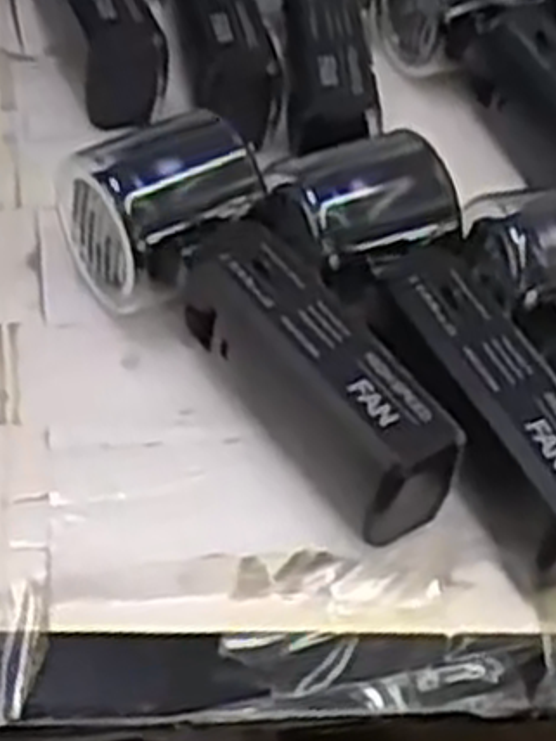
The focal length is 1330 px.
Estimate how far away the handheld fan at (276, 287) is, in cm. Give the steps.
Endpoints: (76, 156), (449, 492)
True size ≈ 15.8 cm
Apparent size = √((449 − 76)² + (492 − 156)²) = 502 px
Distance from the camera = focal length × true size / apparent size = 1330 × 15.8 / 502 = 41.9 cm
